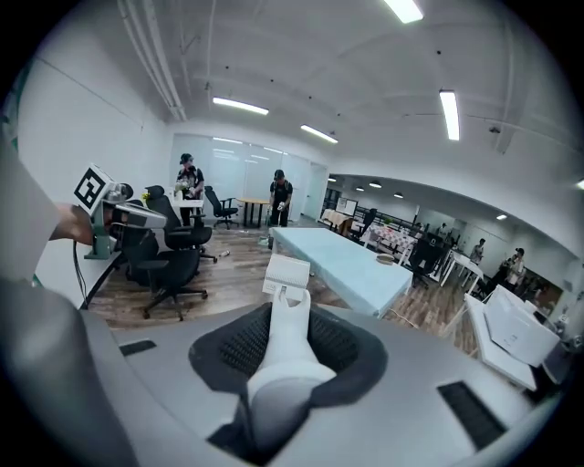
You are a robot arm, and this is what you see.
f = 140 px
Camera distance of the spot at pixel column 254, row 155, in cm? The spot at pixel column 254, row 155 sits about 365.6 cm away.
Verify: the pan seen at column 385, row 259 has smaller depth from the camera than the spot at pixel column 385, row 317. Yep
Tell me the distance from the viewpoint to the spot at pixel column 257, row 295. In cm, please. Estimated at 146.5 cm.
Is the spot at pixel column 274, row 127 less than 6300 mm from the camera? Yep
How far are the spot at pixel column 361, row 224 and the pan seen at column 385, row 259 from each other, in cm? 262.8 cm or so.
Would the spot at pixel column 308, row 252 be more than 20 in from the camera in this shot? Yep
